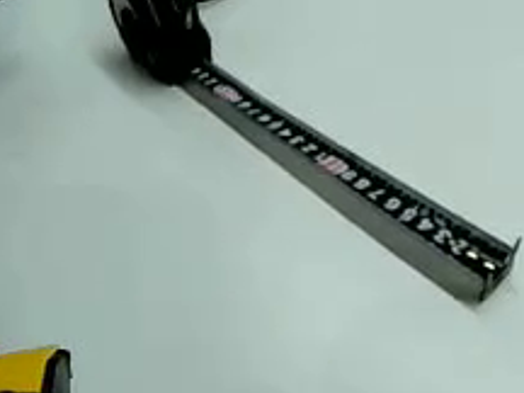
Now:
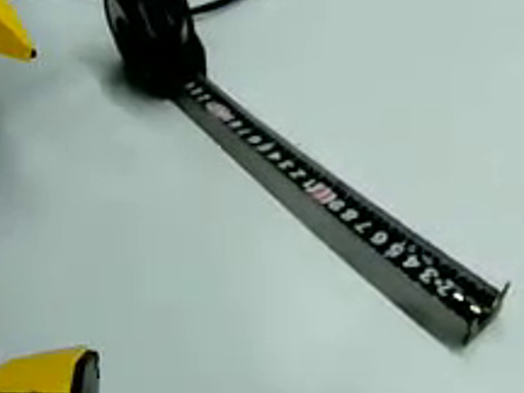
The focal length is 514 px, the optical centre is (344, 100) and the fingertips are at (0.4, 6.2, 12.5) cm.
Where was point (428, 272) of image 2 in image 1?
[441, 234]
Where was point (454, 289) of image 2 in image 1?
[468, 248]
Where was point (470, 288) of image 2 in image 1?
[483, 246]
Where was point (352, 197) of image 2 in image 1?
[364, 167]
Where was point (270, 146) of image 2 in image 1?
[280, 124]
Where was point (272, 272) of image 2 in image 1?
[279, 252]
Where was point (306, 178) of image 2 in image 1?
[318, 151]
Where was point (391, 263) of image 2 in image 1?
[405, 226]
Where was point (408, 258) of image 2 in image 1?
[422, 221]
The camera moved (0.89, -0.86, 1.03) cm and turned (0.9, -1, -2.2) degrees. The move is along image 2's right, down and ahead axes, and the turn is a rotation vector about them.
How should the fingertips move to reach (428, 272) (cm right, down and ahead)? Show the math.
In image 1: (441, 234)
Lens distortion: too large to triangulate
Depth by eye ≈ 21.1 cm
Right of the camera ≈ 3.6 cm
Down from the camera ≈ 7.5 cm
Offset = (right, down, depth) − fingertips = (3.6, 7.5, 21.1) − (0.4, 6.2, 12.5) = (3.2, 1.3, 8.6) cm
Would the fingertips close on that exact spot? no
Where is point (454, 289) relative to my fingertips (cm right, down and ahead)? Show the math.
In image 1: (468, 248)
Lens distortion: too large to triangulate
Depth by eye ≈ 20.1 cm
Right of the camera ≈ 4.6 cm
Down from the camera ≈ 7.9 cm
Offset = (right, down, depth) − fingertips = (4.6, 7.9, 20.1) − (0.4, 6.2, 12.5) = (4.2, 1.7, 7.6) cm
Would the fingertips close on that exact spot? no
